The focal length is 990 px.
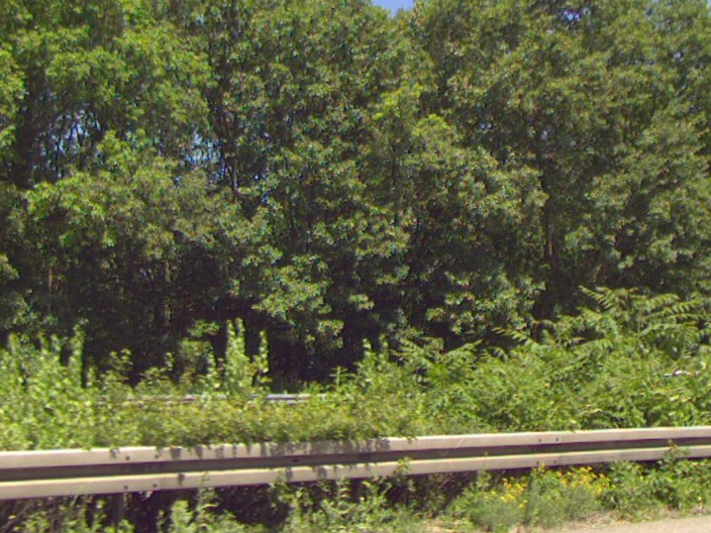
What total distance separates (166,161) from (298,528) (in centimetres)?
2872

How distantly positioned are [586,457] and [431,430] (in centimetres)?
225

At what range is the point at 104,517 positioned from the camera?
6.51m

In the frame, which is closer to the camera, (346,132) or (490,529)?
(490,529)

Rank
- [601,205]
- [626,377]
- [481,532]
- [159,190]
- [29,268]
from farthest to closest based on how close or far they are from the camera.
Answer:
[601,205] → [29,268] → [159,190] → [626,377] → [481,532]

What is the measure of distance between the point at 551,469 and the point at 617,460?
93cm

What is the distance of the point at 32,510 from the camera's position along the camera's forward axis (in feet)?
22.3

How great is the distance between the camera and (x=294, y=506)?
7164 mm

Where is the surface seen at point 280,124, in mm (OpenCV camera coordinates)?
(-3065, -5368, 39512)

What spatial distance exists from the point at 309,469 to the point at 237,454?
0.60 metres

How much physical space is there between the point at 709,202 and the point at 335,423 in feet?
161

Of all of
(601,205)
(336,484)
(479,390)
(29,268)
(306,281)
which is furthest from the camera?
(601,205)

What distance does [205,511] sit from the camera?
7.22 metres

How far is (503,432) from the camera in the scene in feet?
28.8

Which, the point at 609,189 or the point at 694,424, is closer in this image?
the point at 694,424

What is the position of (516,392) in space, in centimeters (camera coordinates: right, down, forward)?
(144, 111, 926)

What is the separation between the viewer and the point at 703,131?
52.3 meters

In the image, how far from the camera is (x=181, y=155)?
37.3 metres

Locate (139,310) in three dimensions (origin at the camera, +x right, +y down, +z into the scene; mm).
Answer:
(-8421, 1637, 37912)

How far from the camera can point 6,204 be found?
32344 millimetres

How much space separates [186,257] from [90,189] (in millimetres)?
11964

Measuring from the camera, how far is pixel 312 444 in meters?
7.58
